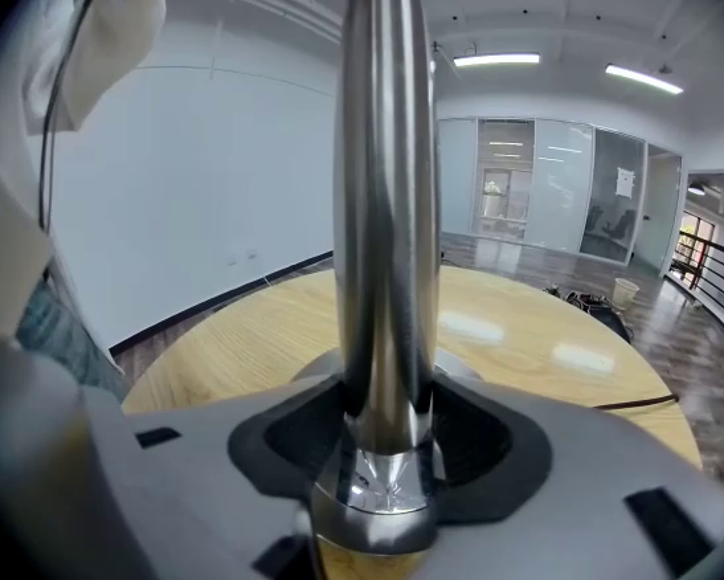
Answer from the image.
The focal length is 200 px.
upright metal stem in view = yes
